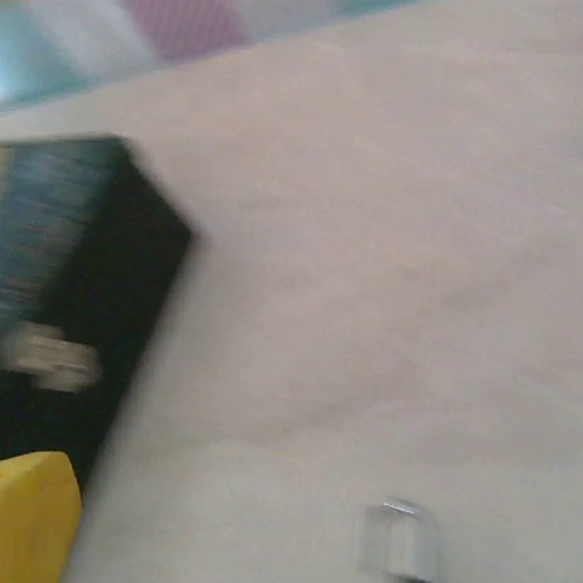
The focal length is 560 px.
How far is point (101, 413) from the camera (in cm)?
28.5
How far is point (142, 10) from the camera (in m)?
0.48
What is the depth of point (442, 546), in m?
0.22
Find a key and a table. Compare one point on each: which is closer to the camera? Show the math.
Key: pixel (398, 544), depth ≈ 22.6 cm
Table: pixel (563, 183), depth ≈ 29.6 cm
Compare the depths: 22.6 < 29.6
Closer to the camera: key
